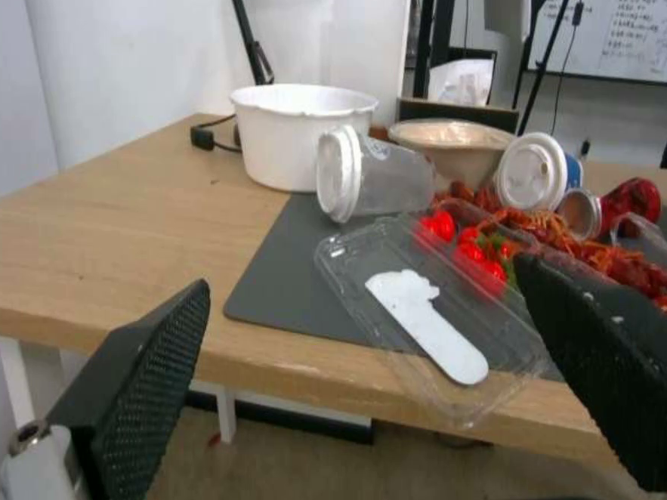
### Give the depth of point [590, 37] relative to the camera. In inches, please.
88.7 inches

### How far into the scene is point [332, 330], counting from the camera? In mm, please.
290 millimetres

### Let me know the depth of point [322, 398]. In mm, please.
258 millimetres

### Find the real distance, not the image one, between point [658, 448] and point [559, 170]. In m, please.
0.438 metres

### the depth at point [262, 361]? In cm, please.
25.9 centimetres

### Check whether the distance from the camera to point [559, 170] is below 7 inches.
no

